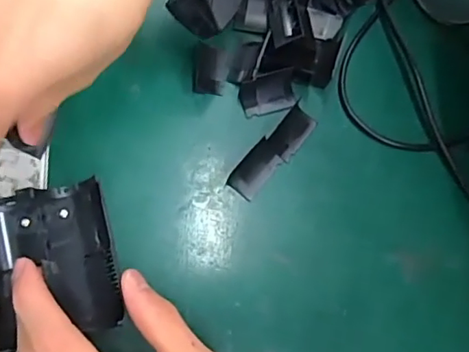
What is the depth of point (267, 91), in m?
0.317
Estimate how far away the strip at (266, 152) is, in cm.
32.0
